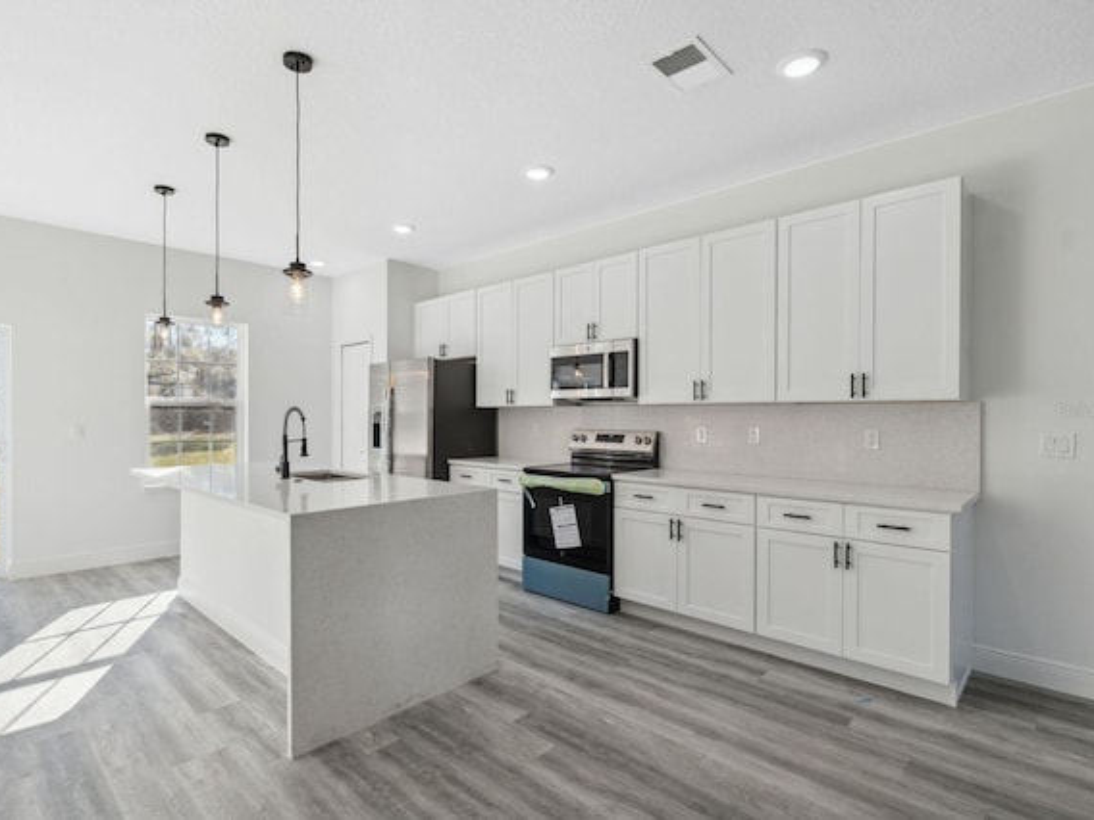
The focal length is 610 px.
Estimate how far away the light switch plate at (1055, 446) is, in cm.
283.5
